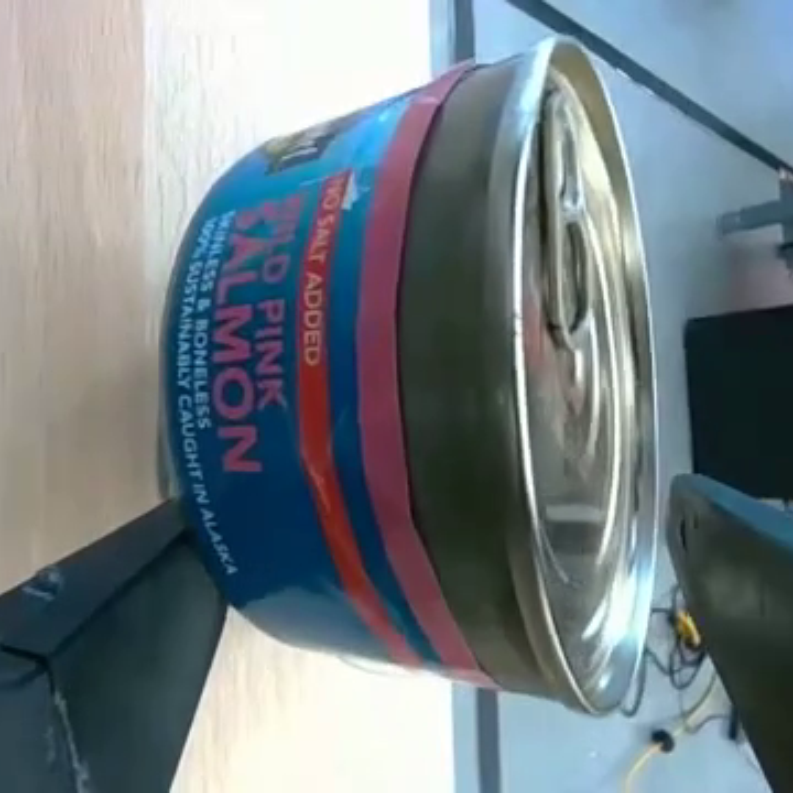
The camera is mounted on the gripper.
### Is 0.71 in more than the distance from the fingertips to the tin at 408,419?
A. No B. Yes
A

